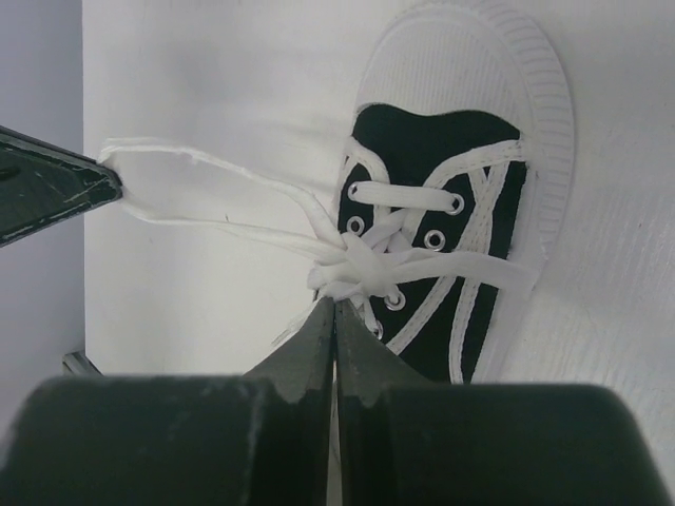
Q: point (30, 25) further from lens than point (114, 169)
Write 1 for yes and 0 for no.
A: 1
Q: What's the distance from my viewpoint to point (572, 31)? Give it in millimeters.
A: 160 millimetres
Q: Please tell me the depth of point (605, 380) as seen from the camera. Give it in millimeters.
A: 166 millimetres
